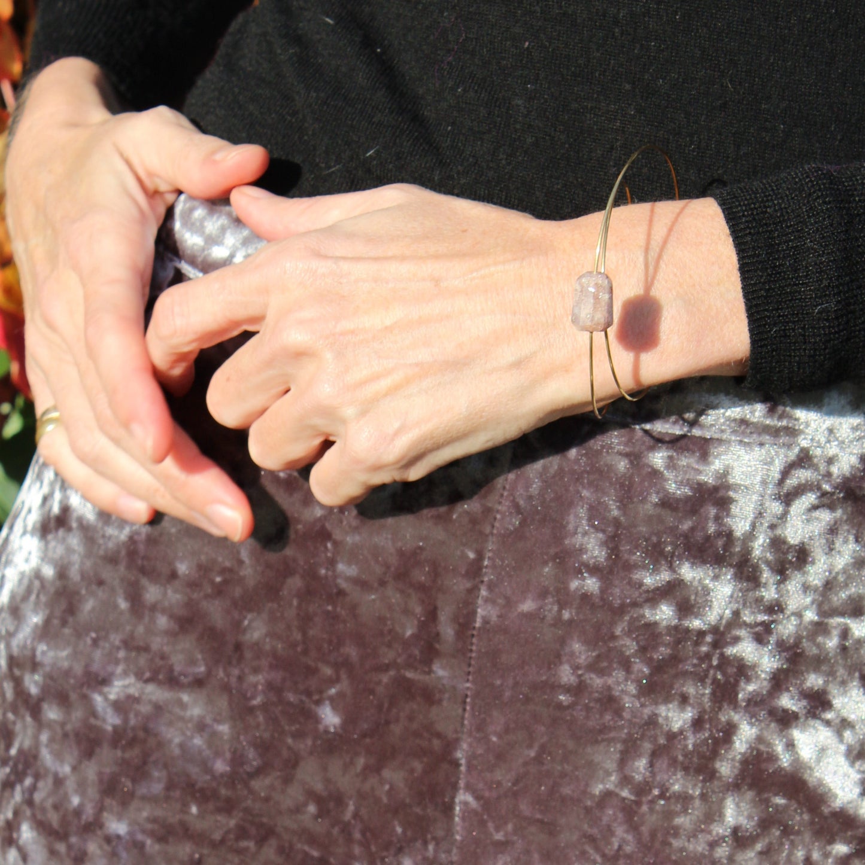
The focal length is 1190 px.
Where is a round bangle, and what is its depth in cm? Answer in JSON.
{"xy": [602, 290], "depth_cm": 32.5}
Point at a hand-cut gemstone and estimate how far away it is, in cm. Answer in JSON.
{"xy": [593, 302], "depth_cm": 32.6}
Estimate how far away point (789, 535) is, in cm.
36.0
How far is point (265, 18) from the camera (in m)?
0.437
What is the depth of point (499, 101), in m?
0.390
